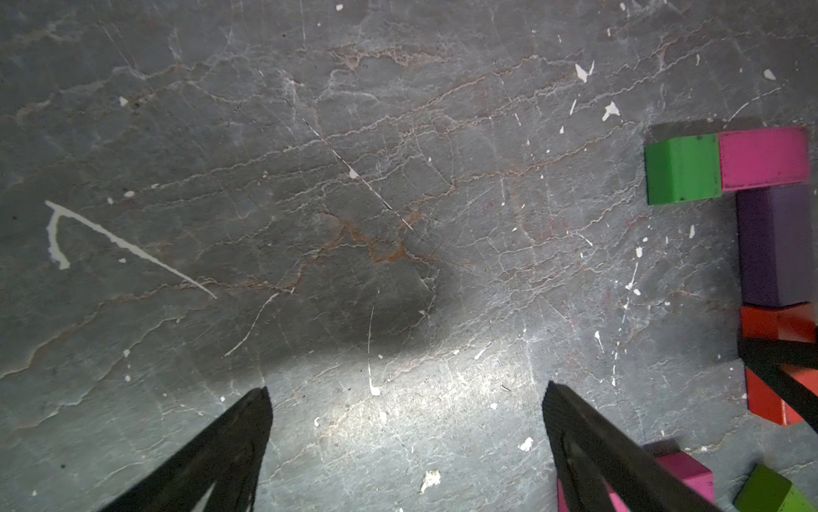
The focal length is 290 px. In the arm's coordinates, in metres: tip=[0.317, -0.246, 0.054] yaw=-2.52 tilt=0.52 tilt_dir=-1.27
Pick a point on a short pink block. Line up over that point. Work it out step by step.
Short pink block: at (745, 152)
Where the gripper would land: (393, 361)
Offset right in the picture ~ 0.183 m
Offset up in the picture ~ 0.095 m
Picture right, in the arm's axes = (cos(yaw), sin(yaw)) = (cos(-2.52), sin(-2.52)) = (-0.813, -0.582)
Picture up, in the arm's axes = (-sin(yaw), cos(yaw)) = (0.582, -0.813)
Move = offset right * picture right + offset up * picture up = 0.183 * (-0.813, -0.582) + 0.095 * (0.582, -0.813) = (-0.093, -0.184) m
Target = tip + move = (0.317, -0.246) + (-0.093, -0.184) = (0.224, -0.430) m
Length of the move = sqrt((-0.093)**2 + (-0.184)**2) = 0.206 m
Lined up before moving (within 0.02 m)? 0.206 >= 0.02, so no
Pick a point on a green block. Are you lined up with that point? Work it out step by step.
Green block: at (683, 166)
Where the gripper would land: (393, 361)
Offset right in the picture ~ 0.143 m
Offset up in the picture ~ 0.087 m
Picture right, in the arm's axes = (cos(yaw), sin(yaw)) = (cos(-2.52), sin(-2.52)) = (-0.813, -0.582)
Picture up, in the arm's axes = (-sin(yaw), cos(yaw)) = (0.582, -0.813)
Move = offset right * picture right + offset up * picture up = 0.143 * (-0.813, -0.582) + 0.087 * (0.582, -0.813) = (-0.066, -0.154) m
Target = tip + move = (0.317, -0.246) + (-0.066, -0.154) = (0.251, -0.400) m
Length of the move = sqrt((-0.066)**2 + (-0.154)**2) = 0.168 m
Lined up (within 0.02 m)? 0.168 >= 0.02, so no
